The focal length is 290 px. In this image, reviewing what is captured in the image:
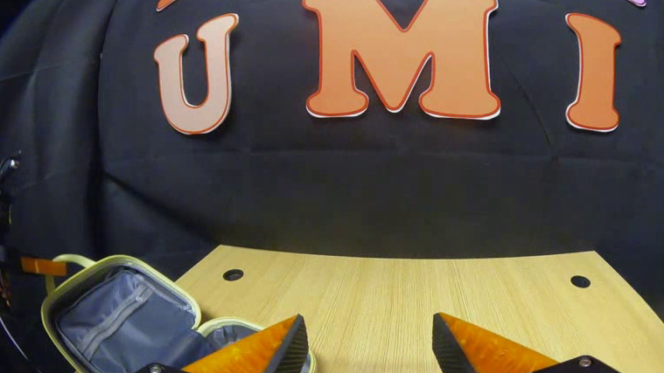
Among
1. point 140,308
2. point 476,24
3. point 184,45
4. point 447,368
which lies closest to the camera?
point 447,368

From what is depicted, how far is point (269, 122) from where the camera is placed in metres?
0.536

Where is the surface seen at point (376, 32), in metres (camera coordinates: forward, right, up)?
(0.416, 0.068, 0.303)

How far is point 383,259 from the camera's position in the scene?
0.636 metres

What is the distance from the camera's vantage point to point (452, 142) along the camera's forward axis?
18.28 inches

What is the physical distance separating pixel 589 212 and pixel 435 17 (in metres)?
0.570

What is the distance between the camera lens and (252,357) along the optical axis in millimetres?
98

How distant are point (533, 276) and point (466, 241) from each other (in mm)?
191

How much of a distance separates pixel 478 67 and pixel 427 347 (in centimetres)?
53.7

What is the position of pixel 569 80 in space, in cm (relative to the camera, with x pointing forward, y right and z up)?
(34.4, 42.6, 23.3)

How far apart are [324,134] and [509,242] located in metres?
0.481

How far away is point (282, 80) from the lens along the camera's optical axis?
1.627ft

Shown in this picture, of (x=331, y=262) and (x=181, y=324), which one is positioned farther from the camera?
(x=331, y=262)

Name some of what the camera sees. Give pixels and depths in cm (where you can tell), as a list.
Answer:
- table [396, 295]: 50.6 cm
- suitcase [121, 313]

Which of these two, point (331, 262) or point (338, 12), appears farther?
point (331, 262)

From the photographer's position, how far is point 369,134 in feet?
1.634

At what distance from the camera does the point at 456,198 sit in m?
0.513

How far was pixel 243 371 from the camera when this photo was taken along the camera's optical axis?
0.282 ft
